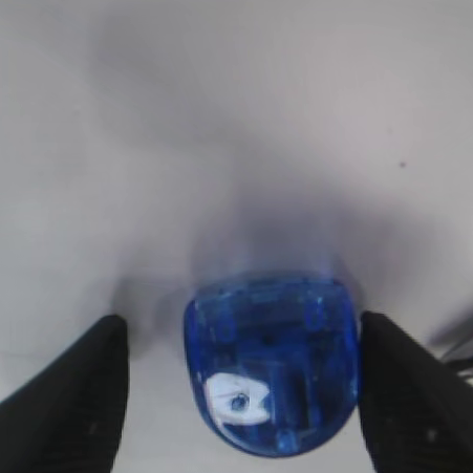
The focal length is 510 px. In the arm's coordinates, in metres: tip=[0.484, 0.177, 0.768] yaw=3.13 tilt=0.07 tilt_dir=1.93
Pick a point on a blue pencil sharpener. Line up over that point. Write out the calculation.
Blue pencil sharpener: pixel (272, 363)
Where the gripper would land: (243, 352)
Gap right in the image ≈ 0.005 m
Gap up in the image ≈ 0.007 m (as if seen from straight overhead; perspective puts the point's pixel below the landing spot)
Image right, in the arm's axes = (cos(yaw), sin(yaw)) = (cos(3.13), sin(3.13)) = (-1.000, 0.012)
Image up, in the arm's axes = (-sin(yaw), cos(yaw)) = (-0.012, -1.000)
Move = gap right × image right + gap up × image up = 0.005 × (-1.000, 0.012) + 0.007 × (-0.012, -1.000) = (-0.005, -0.007) m
Goal = tip + move = (0.484, 0.177) + (-0.005, -0.007) = (0.479, 0.170) m
Distance to move = √((-0.005)² + (-0.007)²) = 0.009 m
Lined up before the move (within 0.02 m)? 0.009 < 0.02, so yes
